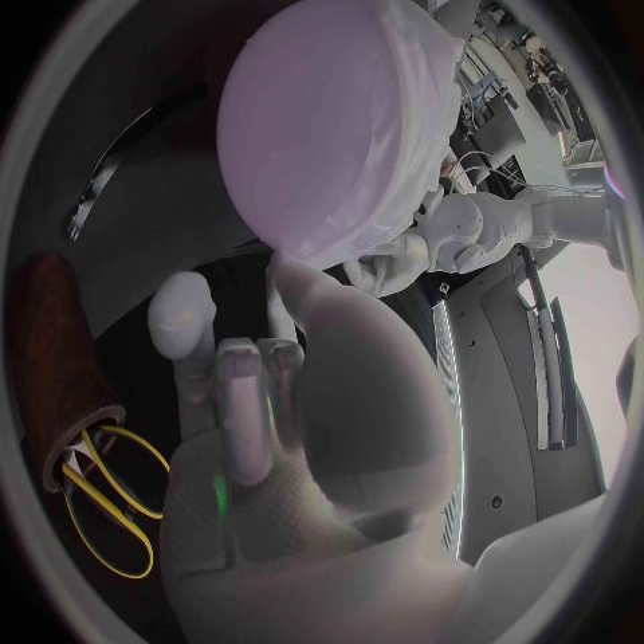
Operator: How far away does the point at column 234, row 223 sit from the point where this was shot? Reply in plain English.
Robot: Roughly 24.6 cm.
